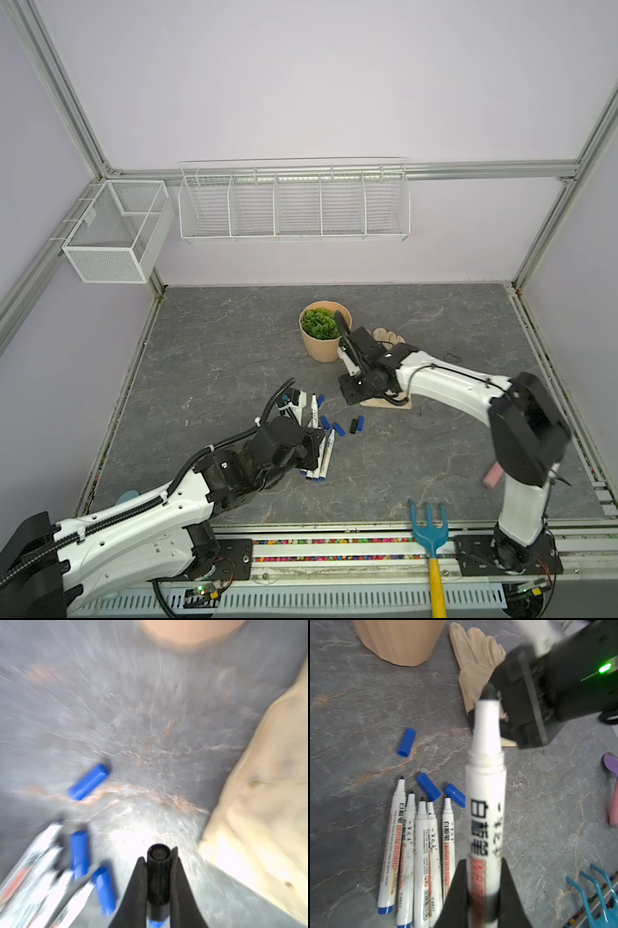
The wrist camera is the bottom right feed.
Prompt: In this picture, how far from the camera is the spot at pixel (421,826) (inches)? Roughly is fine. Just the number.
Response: 8

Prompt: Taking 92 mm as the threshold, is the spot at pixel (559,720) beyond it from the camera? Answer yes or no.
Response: Yes.

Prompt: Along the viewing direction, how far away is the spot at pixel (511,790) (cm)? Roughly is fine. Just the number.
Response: 27

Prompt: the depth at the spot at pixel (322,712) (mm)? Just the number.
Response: 210

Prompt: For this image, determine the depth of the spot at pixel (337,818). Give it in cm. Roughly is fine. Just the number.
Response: 18

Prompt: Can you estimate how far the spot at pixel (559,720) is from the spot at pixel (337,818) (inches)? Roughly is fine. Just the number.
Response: 9

